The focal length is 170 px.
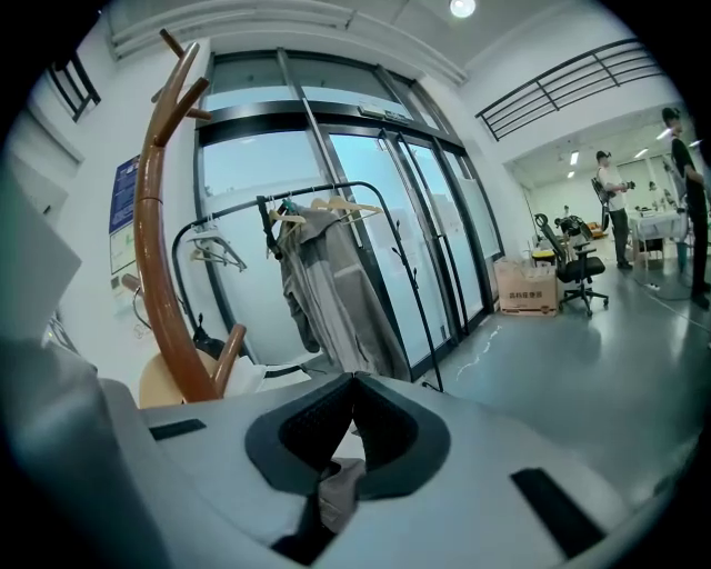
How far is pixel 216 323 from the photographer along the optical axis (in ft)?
2.397

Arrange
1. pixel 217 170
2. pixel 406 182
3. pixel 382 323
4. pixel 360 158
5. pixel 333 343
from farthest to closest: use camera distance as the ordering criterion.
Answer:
pixel 406 182
pixel 360 158
pixel 217 170
pixel 333 343
pixel 382 323

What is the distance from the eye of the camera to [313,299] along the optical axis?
715mm

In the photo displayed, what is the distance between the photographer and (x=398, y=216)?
1.385m

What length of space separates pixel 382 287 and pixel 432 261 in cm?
64.6

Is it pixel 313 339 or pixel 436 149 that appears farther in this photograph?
pixel 436 149

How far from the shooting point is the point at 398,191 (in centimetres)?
140.1

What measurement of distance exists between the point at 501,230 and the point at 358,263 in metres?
3.168

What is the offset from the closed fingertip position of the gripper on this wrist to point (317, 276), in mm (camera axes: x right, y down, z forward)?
(-152, -103, 559)

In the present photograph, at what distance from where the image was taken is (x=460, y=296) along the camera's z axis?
65.29 inches

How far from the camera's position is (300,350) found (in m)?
1.040

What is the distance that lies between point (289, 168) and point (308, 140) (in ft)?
1.204

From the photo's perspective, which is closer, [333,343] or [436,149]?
[333,343]

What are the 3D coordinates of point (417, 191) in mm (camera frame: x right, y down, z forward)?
(595, -953, 1464)

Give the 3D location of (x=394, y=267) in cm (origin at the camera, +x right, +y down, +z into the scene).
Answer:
(31.5, -17.5, 135.1)

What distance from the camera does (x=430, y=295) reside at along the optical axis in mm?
1533

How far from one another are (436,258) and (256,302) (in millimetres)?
1554

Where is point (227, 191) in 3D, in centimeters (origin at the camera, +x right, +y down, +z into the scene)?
(-85.3, -64.0, 85.4)

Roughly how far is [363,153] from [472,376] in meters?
2.179

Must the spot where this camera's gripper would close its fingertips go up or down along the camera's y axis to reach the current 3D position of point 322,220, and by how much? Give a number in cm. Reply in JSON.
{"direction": "up", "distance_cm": 29.7}

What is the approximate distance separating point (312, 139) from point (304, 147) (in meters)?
0.090

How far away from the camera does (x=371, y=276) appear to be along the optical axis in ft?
4.097

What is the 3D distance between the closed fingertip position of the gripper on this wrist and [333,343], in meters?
0.658

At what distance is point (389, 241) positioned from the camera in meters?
1.338

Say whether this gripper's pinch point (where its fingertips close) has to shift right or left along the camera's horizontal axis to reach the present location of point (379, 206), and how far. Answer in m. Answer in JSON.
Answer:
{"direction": "right", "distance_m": 0.197}

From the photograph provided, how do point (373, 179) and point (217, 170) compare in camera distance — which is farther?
point (373, 179)

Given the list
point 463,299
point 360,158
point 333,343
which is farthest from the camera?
point 463,299
